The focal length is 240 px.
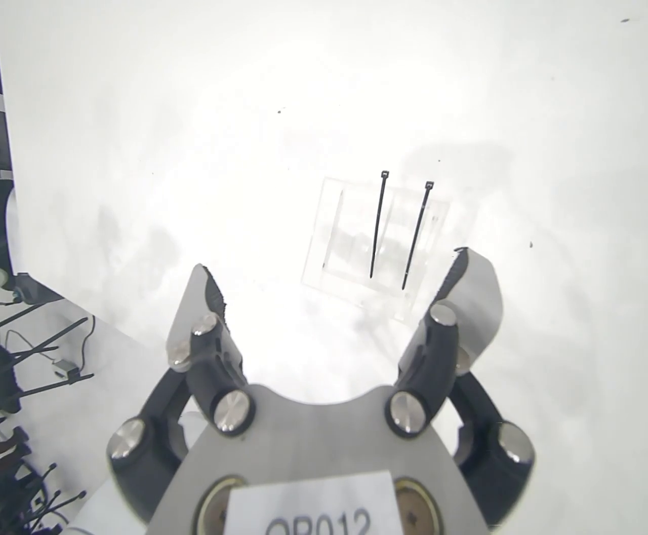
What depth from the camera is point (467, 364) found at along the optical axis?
7.4cm

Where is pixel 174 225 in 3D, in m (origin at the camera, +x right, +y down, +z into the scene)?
(-0.204, -0.040, 0.298)

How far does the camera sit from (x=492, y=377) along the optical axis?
19.4 centimetres

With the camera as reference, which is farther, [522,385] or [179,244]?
[179,244]

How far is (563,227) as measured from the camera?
163mm

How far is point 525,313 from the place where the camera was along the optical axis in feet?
0.588

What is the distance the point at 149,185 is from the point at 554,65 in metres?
0.420

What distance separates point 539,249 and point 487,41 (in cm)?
15.3

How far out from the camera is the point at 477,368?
7.76 inches

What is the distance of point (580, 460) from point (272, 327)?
294mm

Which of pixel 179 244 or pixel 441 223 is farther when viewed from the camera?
pixel 179 244

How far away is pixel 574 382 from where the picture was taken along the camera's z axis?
17.5 centimetres

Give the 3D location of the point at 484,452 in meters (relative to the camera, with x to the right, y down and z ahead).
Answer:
(0.046, 0.058, 0.067)

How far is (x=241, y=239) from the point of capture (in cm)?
26.3

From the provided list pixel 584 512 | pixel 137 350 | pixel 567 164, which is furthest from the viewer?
pixel 137 350

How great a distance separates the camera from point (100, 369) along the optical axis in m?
1.860

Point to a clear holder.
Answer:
(315,253)

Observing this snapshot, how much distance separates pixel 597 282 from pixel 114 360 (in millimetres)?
2615
